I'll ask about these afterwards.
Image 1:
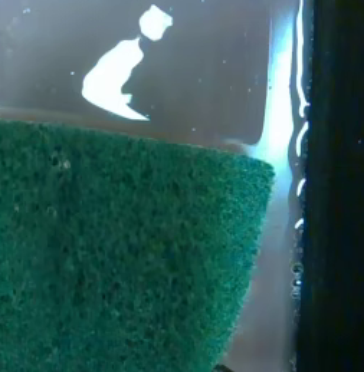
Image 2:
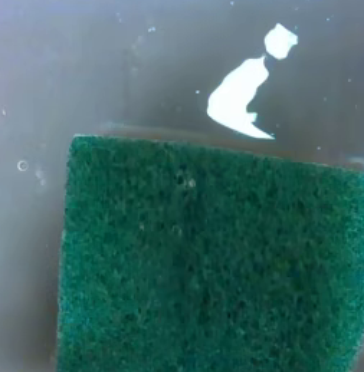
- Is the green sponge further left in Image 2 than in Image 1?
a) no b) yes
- a)
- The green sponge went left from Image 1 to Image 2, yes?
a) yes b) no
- b)
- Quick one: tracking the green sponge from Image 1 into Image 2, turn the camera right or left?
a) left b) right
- b)
